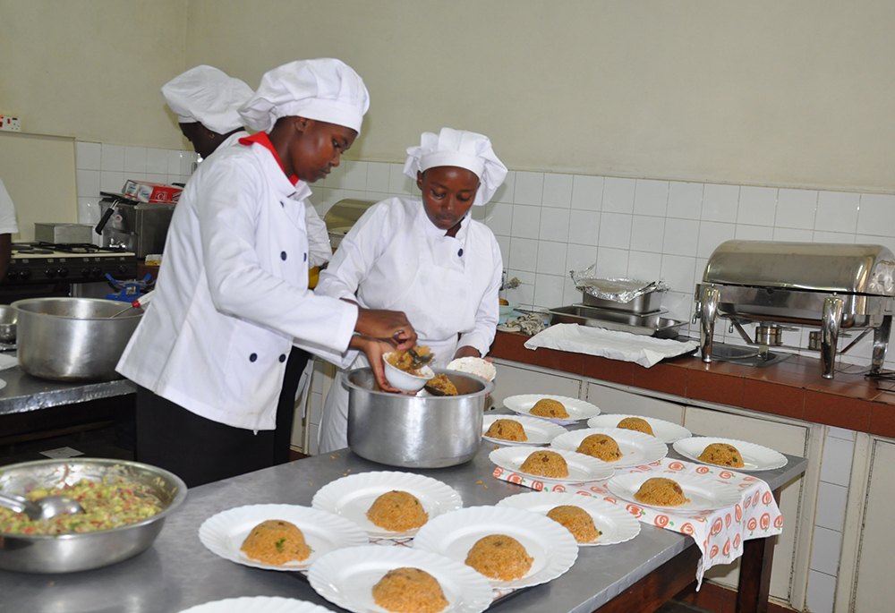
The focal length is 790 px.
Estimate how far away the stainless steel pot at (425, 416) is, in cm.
184.7
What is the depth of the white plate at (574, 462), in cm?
202.1
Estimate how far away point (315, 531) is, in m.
1.503
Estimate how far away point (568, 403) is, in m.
2.609
